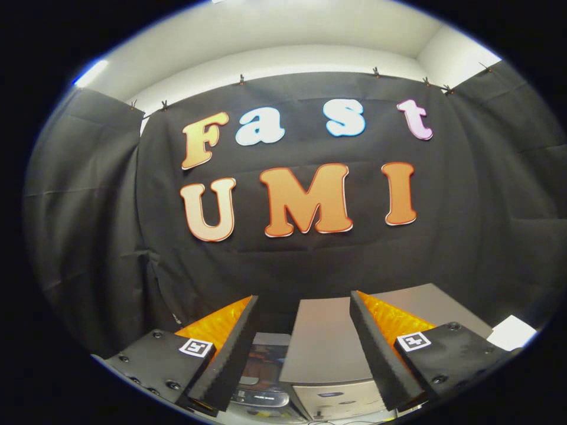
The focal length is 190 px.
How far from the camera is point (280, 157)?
0.82 meters

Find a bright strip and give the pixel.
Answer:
[91, 74]

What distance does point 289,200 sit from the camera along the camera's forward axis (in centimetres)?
81.3

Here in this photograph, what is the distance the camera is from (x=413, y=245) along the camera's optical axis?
727 millimetres

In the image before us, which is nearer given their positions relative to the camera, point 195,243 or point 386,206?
point 386,206

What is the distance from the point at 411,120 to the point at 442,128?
0.22 m

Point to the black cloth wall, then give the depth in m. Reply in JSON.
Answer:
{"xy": [303, 260], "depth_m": 0.813}

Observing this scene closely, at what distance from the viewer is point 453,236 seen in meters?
0.67

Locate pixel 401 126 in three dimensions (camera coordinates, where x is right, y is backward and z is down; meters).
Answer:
(0.574, -0.716, -0.501)

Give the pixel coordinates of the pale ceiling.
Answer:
[285, 41]

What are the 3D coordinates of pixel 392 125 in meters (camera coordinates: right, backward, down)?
(0.520, -0.725, -0.499)

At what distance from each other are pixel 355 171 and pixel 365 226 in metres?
0.28

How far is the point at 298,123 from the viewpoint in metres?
0.80

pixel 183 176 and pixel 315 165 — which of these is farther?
pixel 183 176

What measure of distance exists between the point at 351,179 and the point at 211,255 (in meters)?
0.77

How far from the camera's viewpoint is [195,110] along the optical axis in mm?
892

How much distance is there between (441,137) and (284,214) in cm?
97.7

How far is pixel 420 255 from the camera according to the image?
718 mm

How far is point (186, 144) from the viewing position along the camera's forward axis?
0.90m

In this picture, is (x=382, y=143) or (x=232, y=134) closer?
(x=382, y=143)
